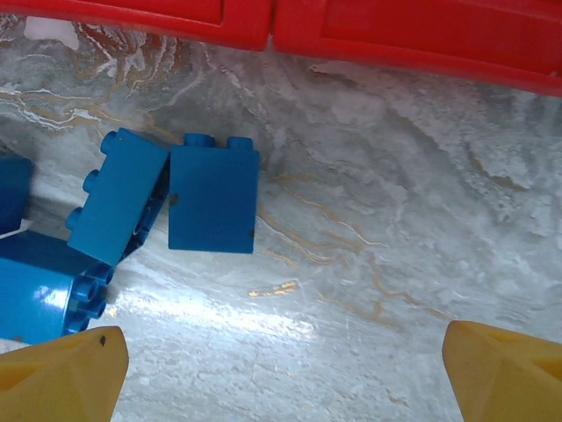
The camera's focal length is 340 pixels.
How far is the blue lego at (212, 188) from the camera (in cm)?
12.4
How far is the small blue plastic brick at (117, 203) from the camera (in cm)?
12.3
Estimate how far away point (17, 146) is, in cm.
14.7
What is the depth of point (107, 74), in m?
0.14
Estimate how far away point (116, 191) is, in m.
0.12
